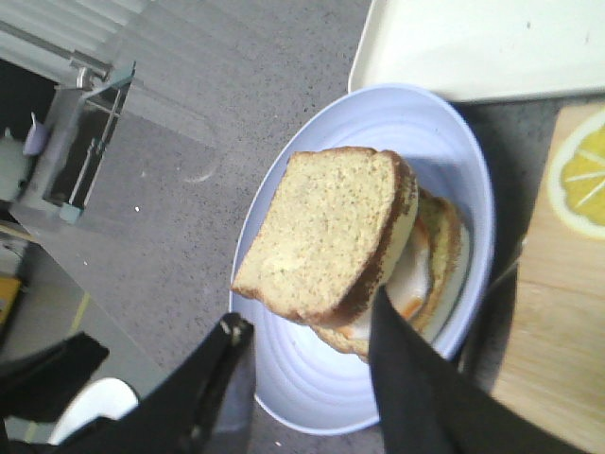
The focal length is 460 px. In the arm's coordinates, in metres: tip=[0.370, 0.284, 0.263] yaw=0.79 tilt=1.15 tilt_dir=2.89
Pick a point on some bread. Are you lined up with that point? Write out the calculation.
Bread: pixel (328, 243)
Going straight down, the gripper lands at: (556, 403)
Offset right in the picture ~ -0.074 m
Offset up in the picture ~ 0.086 m
Picture right, in the arm's axes = (cos(yaw), sin(yaw)) = (cos(0.79), sin(0.79)) = (0.704, 0.710)
Picture up, in the arm's axes = (-sin(yaw), cos(yaw)) = (-0.710, 0.704)
Move = offset right * picture right + offset up * picture up = -0.074 * (0.704, 0.710) + 0.086 * (-0.710, 0.704) = (-0.113, 0.008) m
Goal = tip + move = (0.370, 0.284) + (-0.113, 0.008) = (0.257, 0.292) m
Distance to move = sqrt((-0.113)**2 + 0.008**2) = 0.113 m
Lined up (within 0.02 m)? 0.113 >= 0.02, so no
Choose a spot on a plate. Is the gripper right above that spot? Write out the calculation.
Plate: pixel (314, 388)
Going straight down, the gripper lands at: (556, 403)
Offset right in the picture ~ -0.148 m
Offset up in the picture ~ 0.030 m
Picture right, in the arm's axes = (cos(yaw), sin(yaw)) = (cos(0.79), sin(0.79)) = (0.704, 0.710)
Picture up, in the arm's axes = (-sin(yaw), cos(yaw)) = (-0.710, 0.704)
Move = offset right * picture right + offset up * picture up = -0.148 * (0.704, 0.710) + 0.030 * (-0.710, 0.704) = (-0.125, -0.084) m
Goal = tip + move = (0.370, 0.284) + (-0.125, -0.084) = (0.245, 0.200) m
Distance to move = sqrt((-0.125)**2 + (-0.084)**2) = 0.151 m
Lined up (within 0.02 m)? 0.151 >= 0.02, so no
